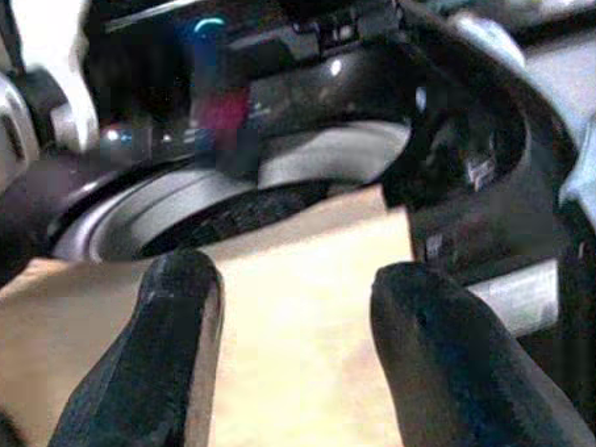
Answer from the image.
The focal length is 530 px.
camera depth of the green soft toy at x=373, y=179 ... not in this picture
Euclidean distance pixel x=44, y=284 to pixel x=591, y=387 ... 456 millimeters
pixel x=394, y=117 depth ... 626 millimeters
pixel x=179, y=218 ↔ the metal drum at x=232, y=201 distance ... 85 millimeters
